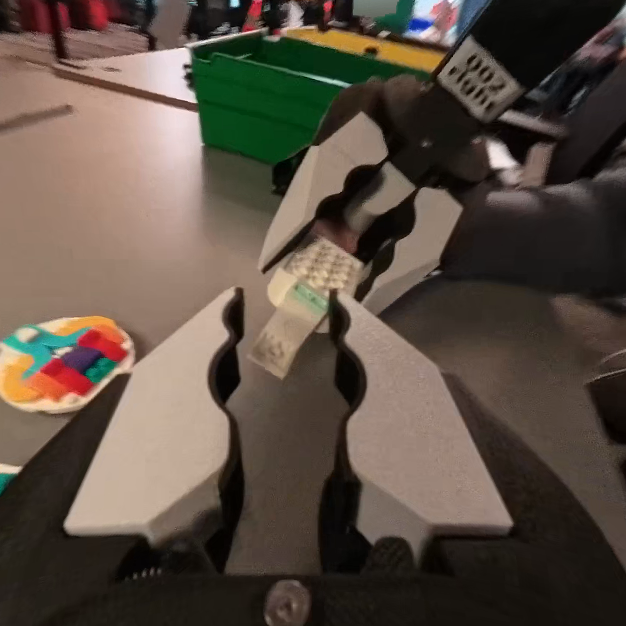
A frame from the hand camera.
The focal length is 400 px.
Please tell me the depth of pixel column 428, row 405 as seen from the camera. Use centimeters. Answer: approximately 8.6 cm
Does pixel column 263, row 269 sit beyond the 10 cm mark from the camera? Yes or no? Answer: yes
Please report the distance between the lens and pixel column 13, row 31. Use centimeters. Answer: approximately 413.7 cm
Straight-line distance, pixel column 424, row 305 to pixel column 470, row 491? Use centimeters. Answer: approximately 25.6 cm
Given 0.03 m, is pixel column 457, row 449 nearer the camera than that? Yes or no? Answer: no
